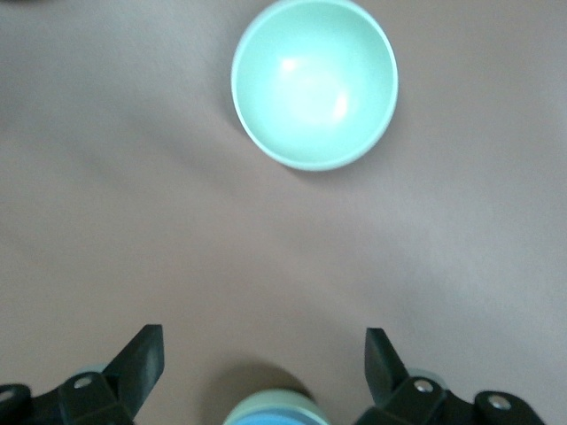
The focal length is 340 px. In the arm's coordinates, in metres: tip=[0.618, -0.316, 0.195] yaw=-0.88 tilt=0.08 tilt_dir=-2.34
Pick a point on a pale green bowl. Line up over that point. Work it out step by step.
Pale green bowl: at (267, 401)
Spot straight below the gripper: (274, 243)
Gap right in the picture: about -0.012 m
Gap up in the picture: about -0.165 m
Picture right, in the arm's axes = (cos(yaw), sin(yaw)) = (cos(-0.88), sin(-0.88)) = (0.637, -0.771)
Picture up, in the arm's axes = (-sin(yaw), cos(yaw)) = (0.771, 0.637)
Move = gap right * picture right + gap up * picture up = -0.012 * (0.637, -0.771) + (-0.165) * (0.771, 0.637) = (-0.135, -0.096) m
Goal = tip + move = (0.618, -0.316) + (-0.135, -0.096) = (0.483, -0.412) m
Length of the move = sqrt((-0.135)^2 + (-0.096)^2) = 0.166 m
Lined up before moving (within 0.02 m)? 0.166 >= 0.02, so no
